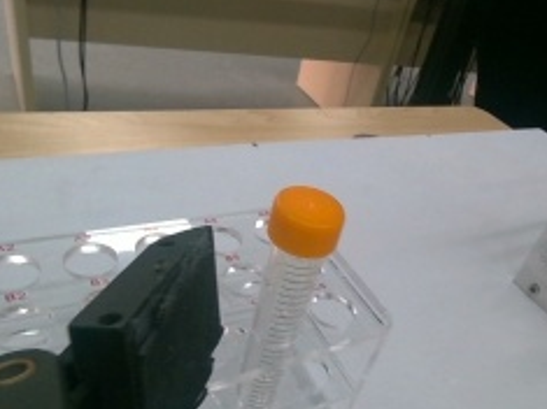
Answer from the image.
1. Quick check: width of the orange cap seen at x=306, y=212? No need to be exact. Say it as you would aloud.
Two centimetres
2. what depth is the orange cap seen at x=306, y=212 at
No need to be exact. Say it as you would aloud.
Fourteen centimetres
